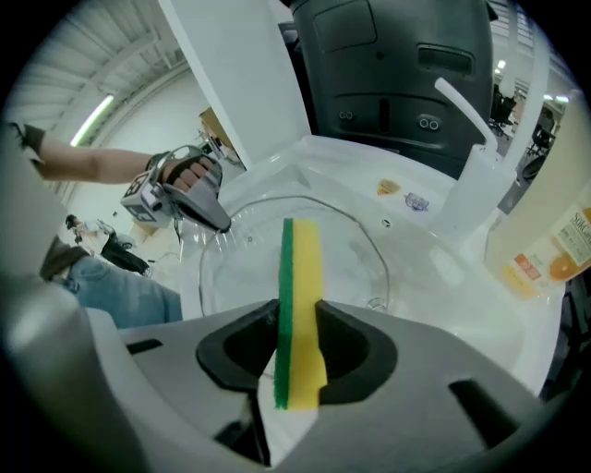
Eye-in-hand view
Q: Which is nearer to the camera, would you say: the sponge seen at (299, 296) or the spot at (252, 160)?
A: It looks like the sponge seen at (299, 296) is nearer.
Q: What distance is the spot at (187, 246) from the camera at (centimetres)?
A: Approximately 28.2 centimetres.
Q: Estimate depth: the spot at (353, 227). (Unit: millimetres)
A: The depth is 286 millimetres.
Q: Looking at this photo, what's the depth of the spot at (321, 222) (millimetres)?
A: That's 300 millimetres.
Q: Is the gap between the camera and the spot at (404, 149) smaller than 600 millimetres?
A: yes
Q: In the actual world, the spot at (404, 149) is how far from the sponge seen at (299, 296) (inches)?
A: Just about 17.8 inches.
